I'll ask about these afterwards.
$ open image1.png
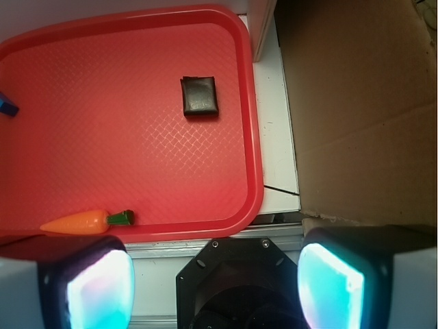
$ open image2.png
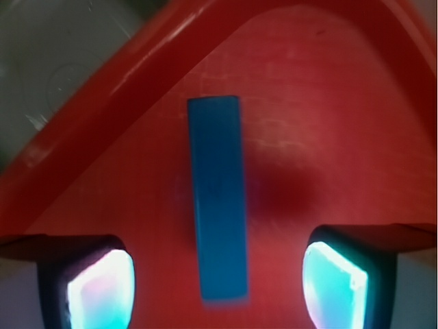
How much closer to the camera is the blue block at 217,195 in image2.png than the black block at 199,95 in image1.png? 193 mm.
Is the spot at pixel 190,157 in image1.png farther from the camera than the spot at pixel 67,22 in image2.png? Yes.
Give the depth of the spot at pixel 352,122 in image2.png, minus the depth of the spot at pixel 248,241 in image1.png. -155 mm.
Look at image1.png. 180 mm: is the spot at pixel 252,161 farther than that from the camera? Yes.
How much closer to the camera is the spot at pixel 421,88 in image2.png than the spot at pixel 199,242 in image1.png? 184 mm.
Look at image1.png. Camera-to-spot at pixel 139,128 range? About 311 mm.
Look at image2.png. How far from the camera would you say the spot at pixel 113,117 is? About 110 mm.
